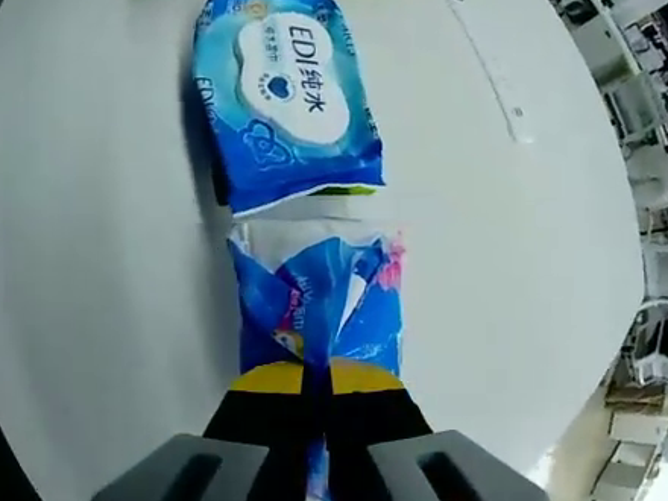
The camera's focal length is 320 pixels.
<question>How far back from the lens is the small blue soft pack at (316, 299)?</question>
<answer>11.5 centimeters</answer>
